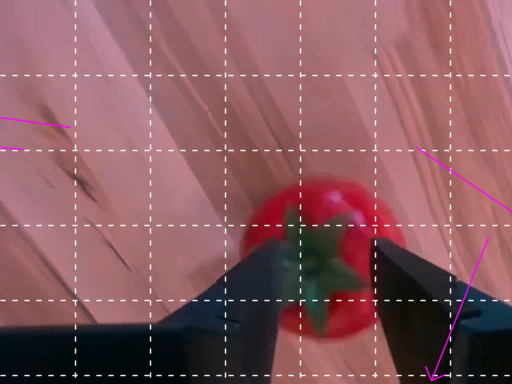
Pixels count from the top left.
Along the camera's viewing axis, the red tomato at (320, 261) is 118 millimetres out.
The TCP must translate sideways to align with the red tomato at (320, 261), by 3 millimetres to the left.
